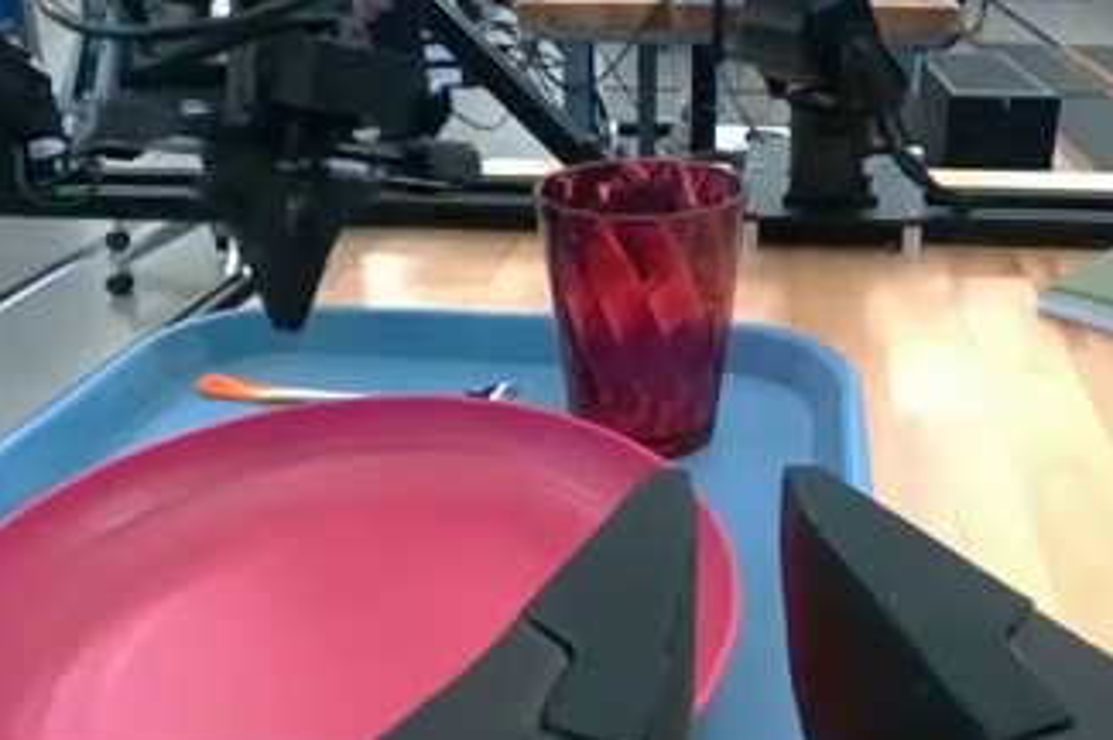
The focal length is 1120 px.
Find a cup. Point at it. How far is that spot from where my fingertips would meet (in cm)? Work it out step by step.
Where the fingertips would meet: at (756, 525), depth ≈ 10.9 cm
Cup: at (659, 292), depth ≈ 45.2 cm
Ahead = object depth − fingertip depth = 45.2 − 10.9 = 34.3 cm
Right of the fingertips ≈ -0.6 cm
Down from the fingertips ≈ -3.6 cm
Total distance = √(ahead² + right² + down²) = √(34.3² + (-0.6)² + (-3.6)²) = 34.5 cm
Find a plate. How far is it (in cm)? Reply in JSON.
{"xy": [255, 587], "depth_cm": 38.9}
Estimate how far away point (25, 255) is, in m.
3.259
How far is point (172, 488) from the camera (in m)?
0.416
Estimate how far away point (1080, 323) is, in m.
0.625
